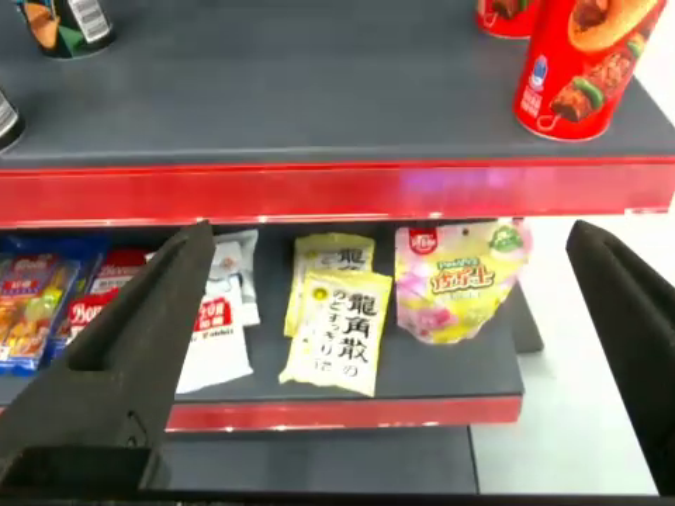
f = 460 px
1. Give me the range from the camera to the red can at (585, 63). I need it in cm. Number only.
26.5
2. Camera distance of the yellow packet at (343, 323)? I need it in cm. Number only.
68.0
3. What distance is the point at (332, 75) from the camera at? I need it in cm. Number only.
37.4
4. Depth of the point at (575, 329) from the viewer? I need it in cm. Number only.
125.8
